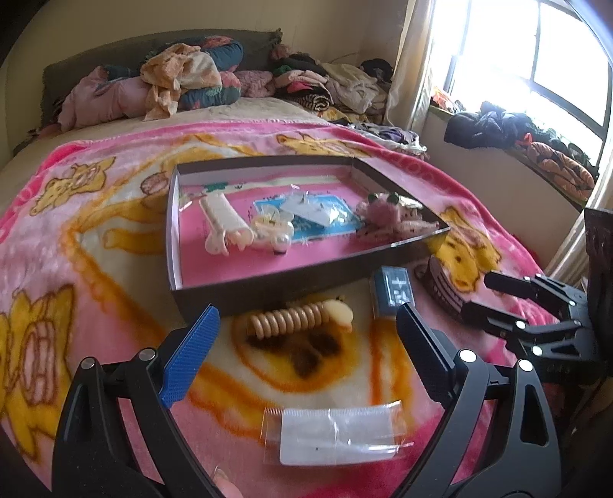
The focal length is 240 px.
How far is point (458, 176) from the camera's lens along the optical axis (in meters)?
1.406

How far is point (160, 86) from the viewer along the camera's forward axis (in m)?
0.751

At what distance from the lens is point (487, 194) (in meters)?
1.227

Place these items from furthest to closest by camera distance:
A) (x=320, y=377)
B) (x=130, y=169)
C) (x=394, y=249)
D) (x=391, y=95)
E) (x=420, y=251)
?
(x=391, y=95) > (x=130, y=169) > (x=420, y=251) > (x=394, y=249) > (x=320, y=377)

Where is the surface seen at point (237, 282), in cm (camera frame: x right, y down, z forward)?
(-4.4, 2.5, 14.7)

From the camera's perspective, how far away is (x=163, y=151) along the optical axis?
401mm

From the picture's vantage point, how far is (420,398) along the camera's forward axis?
5.44 inches

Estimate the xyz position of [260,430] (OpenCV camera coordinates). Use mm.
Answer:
(-27, 114, 109)

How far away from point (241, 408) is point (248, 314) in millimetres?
73

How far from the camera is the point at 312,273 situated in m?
0.174

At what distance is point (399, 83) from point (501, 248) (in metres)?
1.729

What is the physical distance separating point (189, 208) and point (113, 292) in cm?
14.2

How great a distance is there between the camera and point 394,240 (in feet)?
0.839

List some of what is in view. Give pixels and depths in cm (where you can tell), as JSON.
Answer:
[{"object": "clear plastic packet", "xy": [337, 434]}, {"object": "window", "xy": [536, 57]}, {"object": "clear earring packet", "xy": [318, 211]}, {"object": "beige spiral clip", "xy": [294, 318], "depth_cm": 15.8}, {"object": "dark shallow box", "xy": [267, 293], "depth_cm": 16.8}, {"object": "blue box", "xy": [392, 291], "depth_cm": 18.5}]

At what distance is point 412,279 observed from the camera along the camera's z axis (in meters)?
0.233

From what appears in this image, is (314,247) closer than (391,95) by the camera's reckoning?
Yes

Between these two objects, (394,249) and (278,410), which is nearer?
(278,410)

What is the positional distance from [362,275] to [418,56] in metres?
1.936
